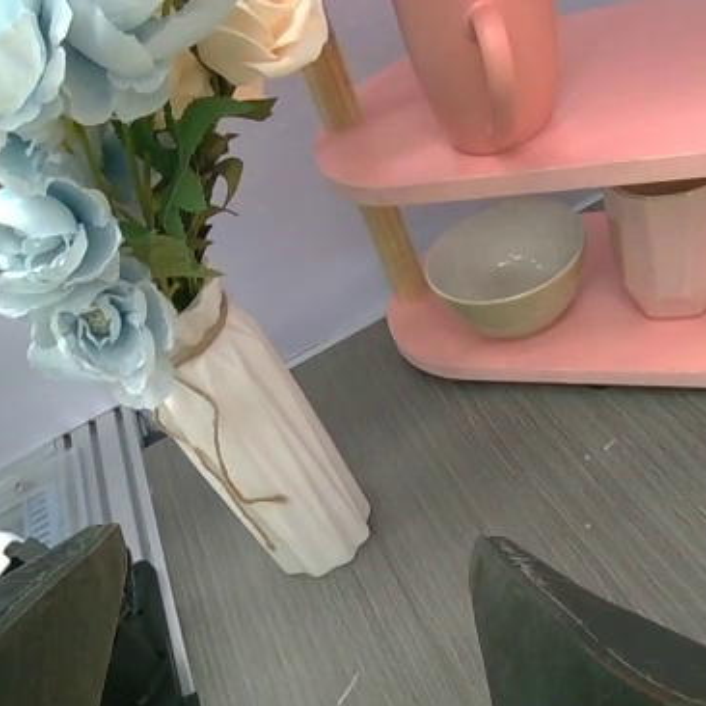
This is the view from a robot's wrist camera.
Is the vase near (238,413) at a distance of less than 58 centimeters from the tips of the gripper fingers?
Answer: Yes
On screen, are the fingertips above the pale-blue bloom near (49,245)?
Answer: No
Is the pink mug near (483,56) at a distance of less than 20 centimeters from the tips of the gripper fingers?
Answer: No
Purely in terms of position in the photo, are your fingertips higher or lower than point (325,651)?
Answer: Higher
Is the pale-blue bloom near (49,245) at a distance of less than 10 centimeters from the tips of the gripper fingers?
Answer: No
